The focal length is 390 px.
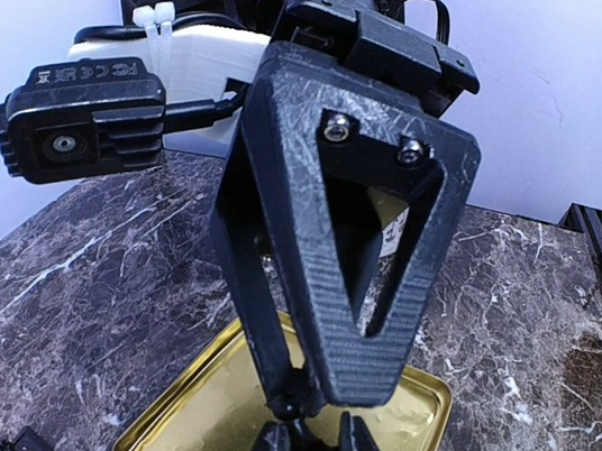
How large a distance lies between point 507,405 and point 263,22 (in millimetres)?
294

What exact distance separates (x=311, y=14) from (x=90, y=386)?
295mm

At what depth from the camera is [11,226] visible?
1.472 feet

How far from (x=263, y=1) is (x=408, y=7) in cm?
33.4

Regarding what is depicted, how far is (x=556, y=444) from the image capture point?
0.202m

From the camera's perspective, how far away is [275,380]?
10.8cm

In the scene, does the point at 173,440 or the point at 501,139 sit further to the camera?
the point at 501,139

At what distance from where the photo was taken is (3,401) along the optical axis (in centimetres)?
22.8

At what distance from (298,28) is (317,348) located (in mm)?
81

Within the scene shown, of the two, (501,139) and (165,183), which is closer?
(501,139)

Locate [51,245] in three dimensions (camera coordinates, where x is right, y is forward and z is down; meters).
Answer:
(-0.301, 0.398, 0.023)

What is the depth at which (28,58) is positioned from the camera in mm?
412

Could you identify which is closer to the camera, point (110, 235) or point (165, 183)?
point (110, 235)

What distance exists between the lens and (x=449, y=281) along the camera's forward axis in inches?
13.68

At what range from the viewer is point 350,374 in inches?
2.96

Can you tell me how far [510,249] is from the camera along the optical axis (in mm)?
381

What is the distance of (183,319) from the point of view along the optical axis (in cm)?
31.4

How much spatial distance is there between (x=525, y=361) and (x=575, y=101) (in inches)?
13.61

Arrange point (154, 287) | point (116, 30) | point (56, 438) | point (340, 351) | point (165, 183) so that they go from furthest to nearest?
point (165, 183) → point (154, 287) → point (56, 438) → point (116, 30) → point (340, 351)

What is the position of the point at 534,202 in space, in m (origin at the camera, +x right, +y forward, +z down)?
(0.334, 0.484, -0.034)

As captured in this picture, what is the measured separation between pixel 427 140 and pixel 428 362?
0.752ft

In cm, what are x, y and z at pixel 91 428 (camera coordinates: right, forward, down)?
(-15.2, 22.4, 14.6)

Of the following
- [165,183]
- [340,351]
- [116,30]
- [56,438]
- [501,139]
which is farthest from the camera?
[165,183]
